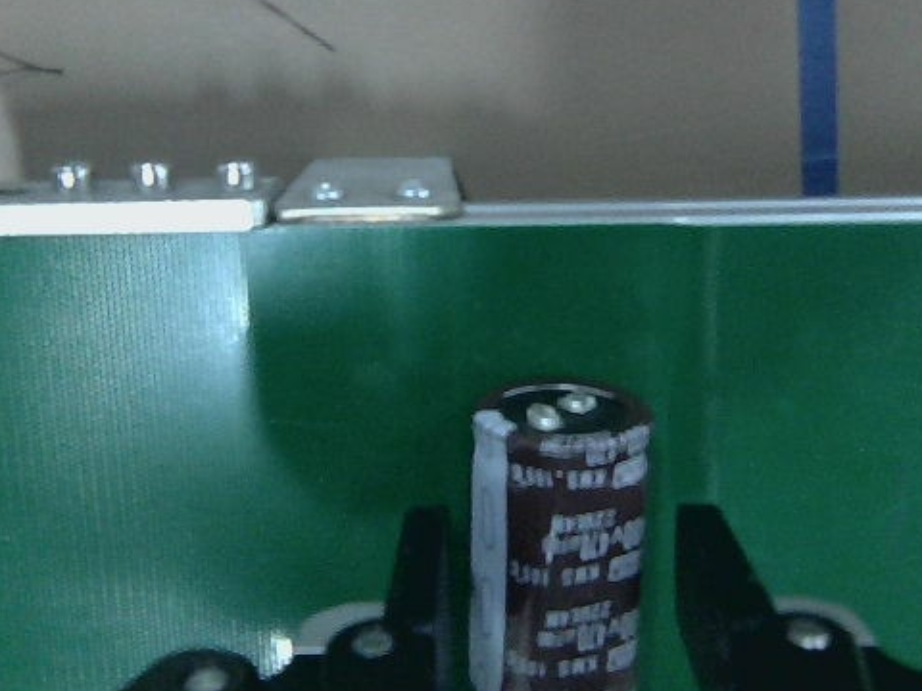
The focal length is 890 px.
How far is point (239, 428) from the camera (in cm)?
16.3
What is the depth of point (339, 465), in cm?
16.6
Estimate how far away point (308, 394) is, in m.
0.163
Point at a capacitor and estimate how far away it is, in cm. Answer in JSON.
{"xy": [559, 448], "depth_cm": 13.5}
